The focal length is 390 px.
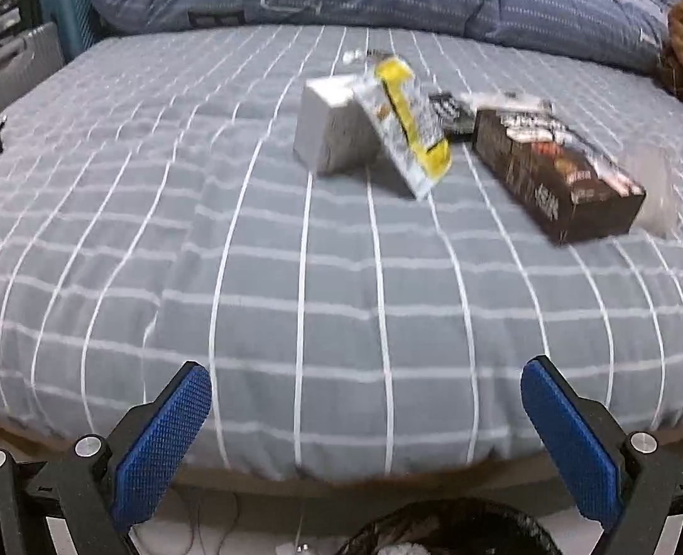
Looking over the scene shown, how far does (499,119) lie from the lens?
0.300 meters

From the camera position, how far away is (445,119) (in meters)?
0.383

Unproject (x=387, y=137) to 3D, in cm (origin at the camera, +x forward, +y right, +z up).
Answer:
(28.2, 3.5, 10.7)

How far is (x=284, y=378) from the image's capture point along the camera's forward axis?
198 millimetres

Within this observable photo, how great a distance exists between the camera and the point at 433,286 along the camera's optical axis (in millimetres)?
226

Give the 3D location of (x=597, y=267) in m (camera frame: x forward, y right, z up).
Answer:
(0.231, 0.181, 0.005)

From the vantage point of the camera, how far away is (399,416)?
19.3 centimetres

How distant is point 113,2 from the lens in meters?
0.695

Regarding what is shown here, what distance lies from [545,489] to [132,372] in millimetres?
687

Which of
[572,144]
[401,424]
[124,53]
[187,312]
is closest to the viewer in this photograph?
[401,424]

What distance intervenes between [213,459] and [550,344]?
21.0 centimetres

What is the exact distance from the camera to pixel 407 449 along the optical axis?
19.2 centimetres

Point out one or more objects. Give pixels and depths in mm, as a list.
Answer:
- yellow-and-white packet [409,125]: 294 mm
- black-lined round trash bin [531,546]: 324 mm
- grey checked bed [305,301]: 219 mm
- grey box [330,131]: 280 mm
- dark brown carton [557,169]: 243 mm

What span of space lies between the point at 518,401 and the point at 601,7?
1030 mm

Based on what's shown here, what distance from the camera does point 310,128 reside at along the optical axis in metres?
0.290

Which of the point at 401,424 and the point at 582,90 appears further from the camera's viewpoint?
the point at 582,90

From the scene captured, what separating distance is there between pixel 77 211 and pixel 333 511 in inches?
22.77

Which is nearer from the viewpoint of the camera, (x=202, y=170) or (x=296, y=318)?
(x=296, y=318)
